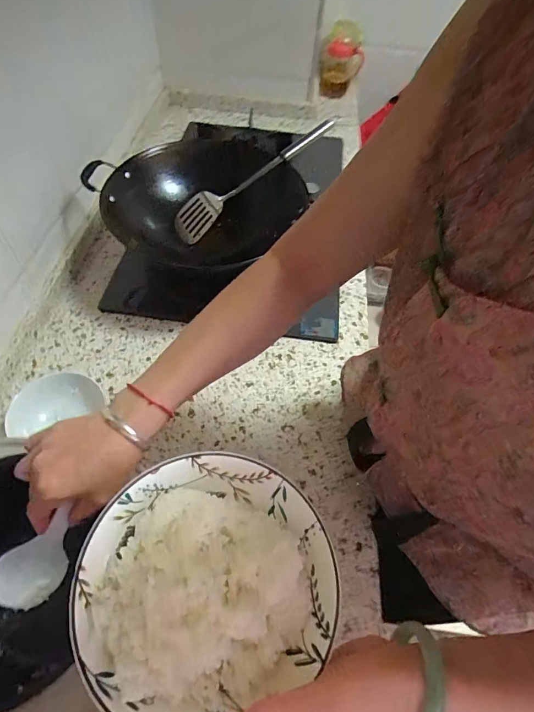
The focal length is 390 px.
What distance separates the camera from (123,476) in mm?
318

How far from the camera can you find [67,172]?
1.157m

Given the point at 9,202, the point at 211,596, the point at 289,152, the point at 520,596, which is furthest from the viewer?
the point at 289,152

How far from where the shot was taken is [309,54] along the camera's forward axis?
1.154 meters

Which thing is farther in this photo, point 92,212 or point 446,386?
point 92,212

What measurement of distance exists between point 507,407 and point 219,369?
0.760 ft

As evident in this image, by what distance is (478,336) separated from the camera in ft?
0.773

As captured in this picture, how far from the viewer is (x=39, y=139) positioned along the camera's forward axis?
39.95 inches

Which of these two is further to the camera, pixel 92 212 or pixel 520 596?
pixel 92 212

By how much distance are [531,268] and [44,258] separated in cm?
73.1

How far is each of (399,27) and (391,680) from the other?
1.650 meters

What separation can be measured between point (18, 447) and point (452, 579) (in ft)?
1.593

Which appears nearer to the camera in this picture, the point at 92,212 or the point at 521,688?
the point at 521,688

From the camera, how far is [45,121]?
0.955 meters

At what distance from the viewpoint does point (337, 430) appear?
23.73 inches

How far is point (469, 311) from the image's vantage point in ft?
0.769

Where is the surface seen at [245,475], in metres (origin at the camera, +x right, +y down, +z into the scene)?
(-0.018, 0.096, 0.305)

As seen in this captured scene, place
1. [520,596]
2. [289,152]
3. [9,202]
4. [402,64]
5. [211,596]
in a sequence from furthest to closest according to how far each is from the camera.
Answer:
1. [402,64]
2. [289,152]
3. [9,202]
4. [520,596]
5. [211,596]

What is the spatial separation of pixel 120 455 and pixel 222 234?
1.874ft

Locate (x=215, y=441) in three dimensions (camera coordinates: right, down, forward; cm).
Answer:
(-7.9, 13.1, 57.9)

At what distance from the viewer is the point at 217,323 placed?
363 millimetres

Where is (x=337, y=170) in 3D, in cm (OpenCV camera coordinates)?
(20.6, -54.5, 117.8)

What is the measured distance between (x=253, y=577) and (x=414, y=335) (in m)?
0.202
